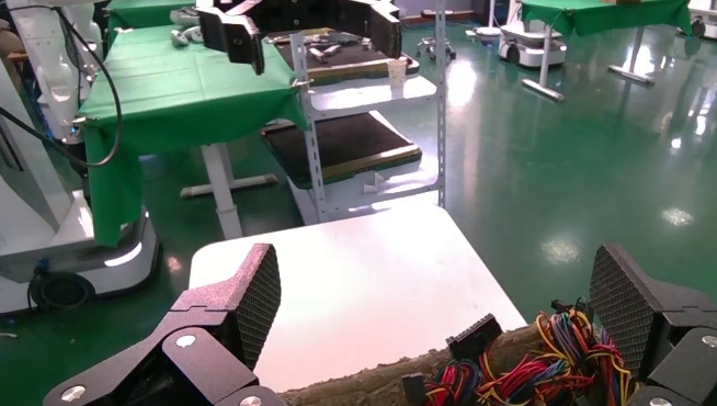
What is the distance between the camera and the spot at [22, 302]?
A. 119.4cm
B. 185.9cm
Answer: B
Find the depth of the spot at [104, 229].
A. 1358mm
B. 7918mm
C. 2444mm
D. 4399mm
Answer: A
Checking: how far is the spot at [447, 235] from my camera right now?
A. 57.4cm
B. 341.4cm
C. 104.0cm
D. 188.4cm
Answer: C
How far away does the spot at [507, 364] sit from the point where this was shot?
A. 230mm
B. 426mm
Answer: B
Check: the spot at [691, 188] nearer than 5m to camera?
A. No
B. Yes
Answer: B
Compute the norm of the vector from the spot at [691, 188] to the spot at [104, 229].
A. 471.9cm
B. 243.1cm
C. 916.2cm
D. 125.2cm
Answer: B
